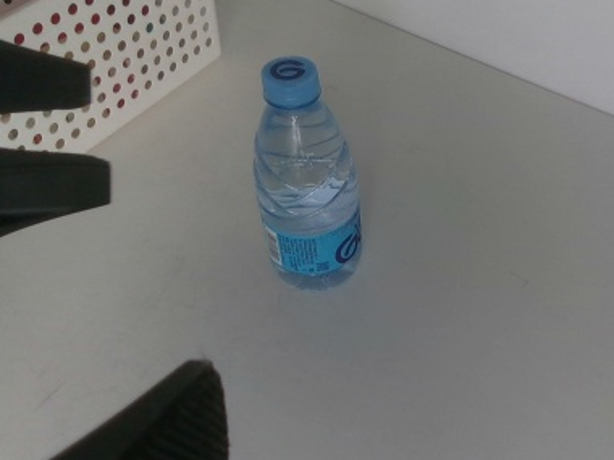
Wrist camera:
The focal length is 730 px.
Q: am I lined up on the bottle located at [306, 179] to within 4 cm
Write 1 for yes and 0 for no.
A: 0
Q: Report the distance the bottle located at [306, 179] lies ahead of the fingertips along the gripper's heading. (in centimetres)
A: About 32.3 cm
